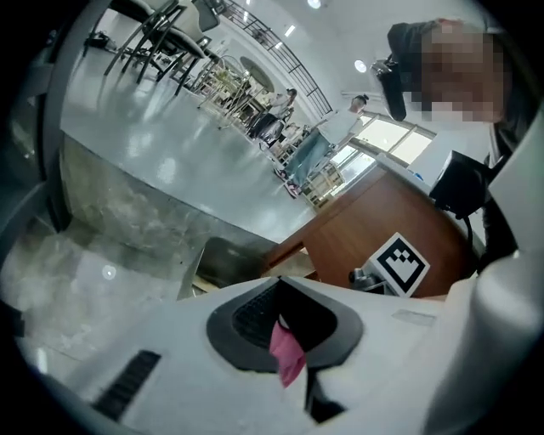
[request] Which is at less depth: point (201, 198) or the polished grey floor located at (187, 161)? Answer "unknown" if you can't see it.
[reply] point (201, 198)
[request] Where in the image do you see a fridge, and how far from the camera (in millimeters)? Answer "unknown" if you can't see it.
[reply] unknown
